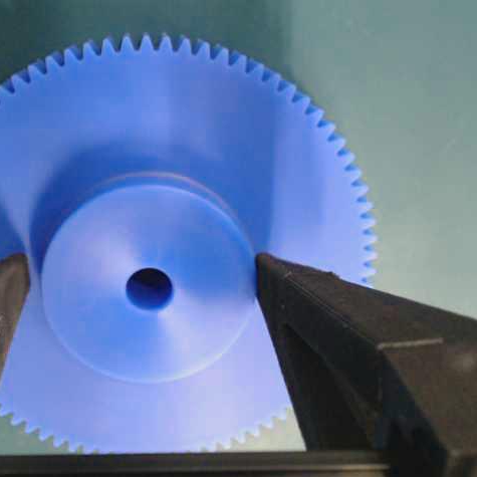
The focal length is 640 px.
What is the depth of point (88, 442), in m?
0.188
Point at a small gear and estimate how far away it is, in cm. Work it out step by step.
Position in the image: (146, 247)
Endpoints: (26, 421), (252, 62)
Size in the image = √((252 - 26)² + (421 - 62)²) = 424 px
Actual size ≈ 11.8 cm
Depth = focal length · actual size / size in the image = 640 · 11.8 / 424 = 17.8 cm
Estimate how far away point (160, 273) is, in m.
0.176
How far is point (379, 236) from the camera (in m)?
0.192
